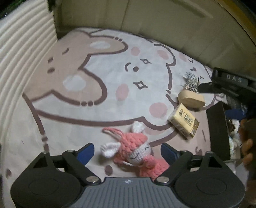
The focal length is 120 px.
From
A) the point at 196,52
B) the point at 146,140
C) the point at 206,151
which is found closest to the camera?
the point at 146,140

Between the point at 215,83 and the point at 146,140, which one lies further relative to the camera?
the point at 146,140

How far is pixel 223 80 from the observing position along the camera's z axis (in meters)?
0.108

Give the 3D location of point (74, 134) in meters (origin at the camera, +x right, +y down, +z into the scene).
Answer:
(-0.103, 0.035, 0.213)

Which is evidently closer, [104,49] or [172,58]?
[104,49]

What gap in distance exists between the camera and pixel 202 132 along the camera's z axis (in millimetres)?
290

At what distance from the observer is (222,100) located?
39.0cm

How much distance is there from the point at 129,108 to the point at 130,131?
5.2 cm

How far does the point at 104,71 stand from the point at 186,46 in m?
0.363

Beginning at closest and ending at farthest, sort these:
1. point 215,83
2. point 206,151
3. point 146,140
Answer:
1. point 215,83
2. point 146,140
3. point 206,151

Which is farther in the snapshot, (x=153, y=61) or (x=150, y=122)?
(x=153, y=61)

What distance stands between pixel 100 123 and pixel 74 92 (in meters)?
0.096

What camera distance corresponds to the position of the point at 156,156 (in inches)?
9.24

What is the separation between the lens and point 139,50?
350 millimetres

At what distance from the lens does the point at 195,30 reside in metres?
0.300

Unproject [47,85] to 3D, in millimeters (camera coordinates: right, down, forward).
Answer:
(-200, -78, 239)

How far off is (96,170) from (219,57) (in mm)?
625

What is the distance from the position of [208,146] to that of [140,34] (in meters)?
0.457

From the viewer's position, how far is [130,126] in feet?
0.809

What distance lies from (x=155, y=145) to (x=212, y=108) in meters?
0.230

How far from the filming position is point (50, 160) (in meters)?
0.074

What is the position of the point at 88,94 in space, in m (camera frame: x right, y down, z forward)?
(-0.088, -0.050, 0.252)

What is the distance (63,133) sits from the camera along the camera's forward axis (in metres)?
0.208
